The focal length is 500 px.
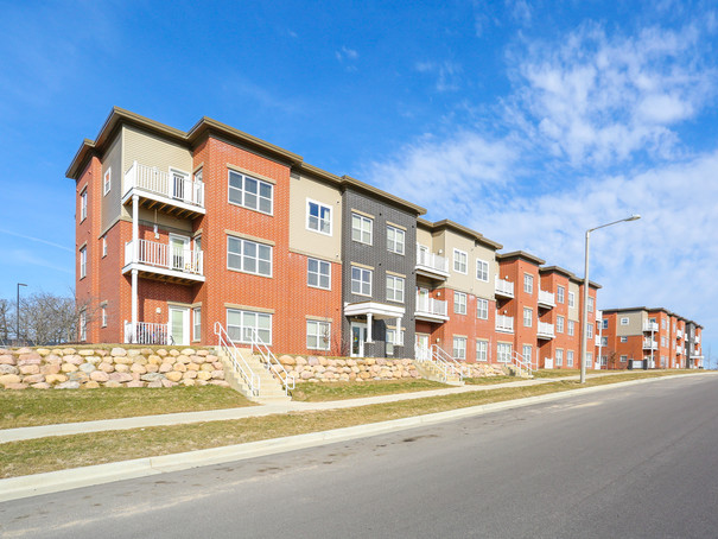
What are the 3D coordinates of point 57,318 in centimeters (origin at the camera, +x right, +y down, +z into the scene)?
(-1260, 206, 2094)

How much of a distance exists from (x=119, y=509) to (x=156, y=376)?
11.6 meters

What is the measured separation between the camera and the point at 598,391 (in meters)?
23.3

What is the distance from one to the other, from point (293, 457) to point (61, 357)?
1035 cm

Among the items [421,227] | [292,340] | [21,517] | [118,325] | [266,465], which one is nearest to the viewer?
[21,517]

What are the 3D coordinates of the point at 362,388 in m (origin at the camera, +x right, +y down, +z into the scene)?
(0.16, 5.03, 20.89)

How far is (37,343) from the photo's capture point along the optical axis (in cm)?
2024

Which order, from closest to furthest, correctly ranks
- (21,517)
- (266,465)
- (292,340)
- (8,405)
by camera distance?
1. (21,517)
2. (266,465)
3. (8,405)
4. (292,340)

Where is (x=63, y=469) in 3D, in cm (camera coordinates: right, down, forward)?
(-453, 307, 768)

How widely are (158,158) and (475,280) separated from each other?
2363 cm

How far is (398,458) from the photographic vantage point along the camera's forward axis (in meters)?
8.59

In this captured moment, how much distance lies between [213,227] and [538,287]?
3175 centimetres

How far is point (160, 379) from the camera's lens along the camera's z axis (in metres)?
16.9

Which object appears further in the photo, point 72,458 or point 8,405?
point 8,405

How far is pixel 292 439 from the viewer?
10234 millimetres

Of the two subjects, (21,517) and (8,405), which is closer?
(21,517)

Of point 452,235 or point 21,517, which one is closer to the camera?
point 21,517

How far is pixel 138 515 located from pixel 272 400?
11.0m

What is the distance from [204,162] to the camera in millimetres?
21312

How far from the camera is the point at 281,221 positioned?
23436mm

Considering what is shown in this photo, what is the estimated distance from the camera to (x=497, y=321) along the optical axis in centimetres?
3886

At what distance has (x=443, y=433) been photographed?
11322mm

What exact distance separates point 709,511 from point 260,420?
368 inches
